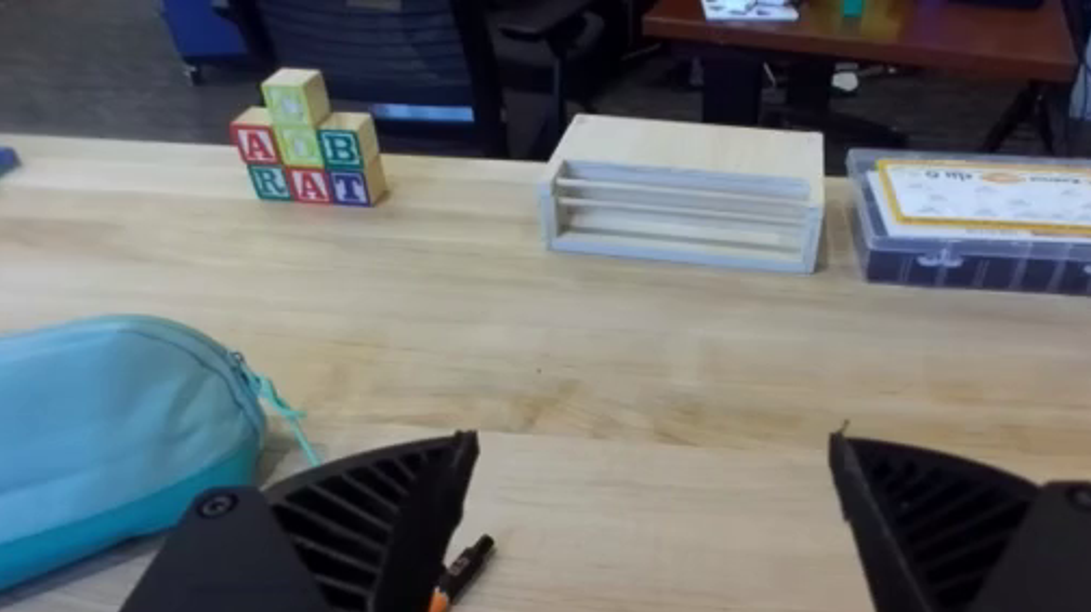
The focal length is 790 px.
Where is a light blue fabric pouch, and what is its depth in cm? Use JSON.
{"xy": [104, 420], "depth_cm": 32.4}
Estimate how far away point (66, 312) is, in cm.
48.2
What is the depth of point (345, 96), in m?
1.436
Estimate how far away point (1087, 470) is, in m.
0.391
